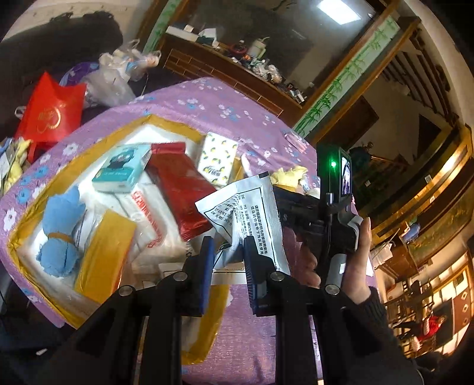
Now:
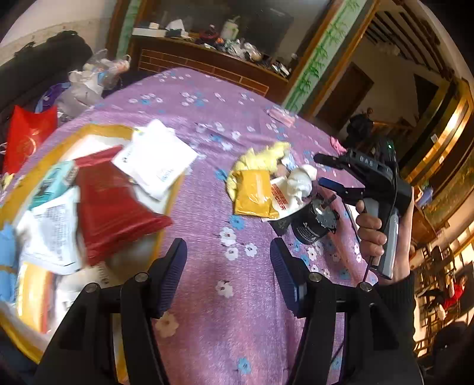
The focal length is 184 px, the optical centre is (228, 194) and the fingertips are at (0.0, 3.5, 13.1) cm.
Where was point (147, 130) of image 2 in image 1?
[216, 137]
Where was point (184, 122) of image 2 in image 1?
[228, 134]
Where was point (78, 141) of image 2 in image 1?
[139, 128]
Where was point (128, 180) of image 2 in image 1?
[201, 175]
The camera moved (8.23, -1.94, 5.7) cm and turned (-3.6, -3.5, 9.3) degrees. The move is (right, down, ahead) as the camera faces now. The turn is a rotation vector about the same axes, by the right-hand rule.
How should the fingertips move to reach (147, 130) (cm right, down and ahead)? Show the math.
In image 1: (216, 137)
Lens distortion: too large to triangulate
Depth ≈ 19.7 cm
Right of the camera ≈ -9.9 cm
Down from the camera ≈ -7.8 cm
Offset = (right, down, depth) - fingertips = (-9.9, -7.8, 19.7) - (0.0, 3.5, 13.1) = (-9.9, -11.3, 6.6) cm
Would the fingertips close on that exact spot? no
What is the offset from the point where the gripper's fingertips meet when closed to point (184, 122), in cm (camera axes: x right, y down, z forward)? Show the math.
In image 1: (228, 134)
Lens distortion: too large to triangulate
Depth ≈ 31.7 cm
Right of the camera ≈ -8.4 cm
Down from the camera ≈ -13.5 cm
Offset = (right, down, depth) - fingertips = (-8.4, -13.5, 31.7) - (0.0, 3.5, 13.1) = (-8.4, -17.0, 18.6) cm
Would the fingertips close on that exact spot? no
